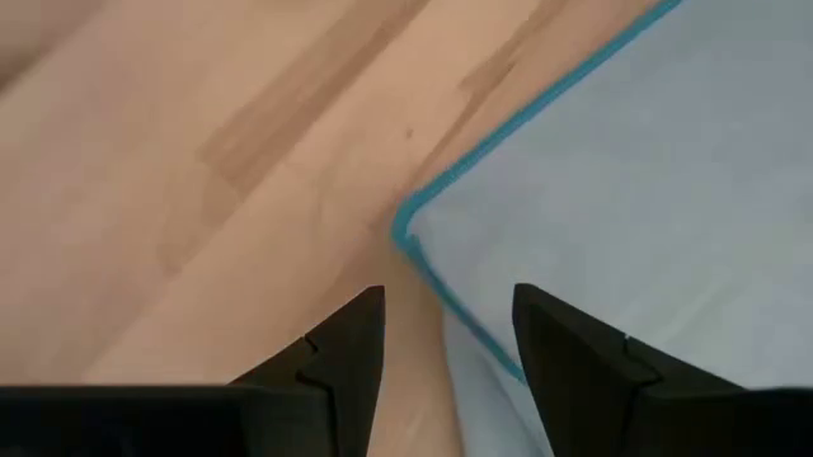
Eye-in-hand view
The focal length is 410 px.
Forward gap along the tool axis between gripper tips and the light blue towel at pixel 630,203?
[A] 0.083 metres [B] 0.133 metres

A

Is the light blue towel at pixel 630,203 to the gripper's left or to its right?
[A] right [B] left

A

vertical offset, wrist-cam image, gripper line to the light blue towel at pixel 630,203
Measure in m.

Up by 0.002 metres.

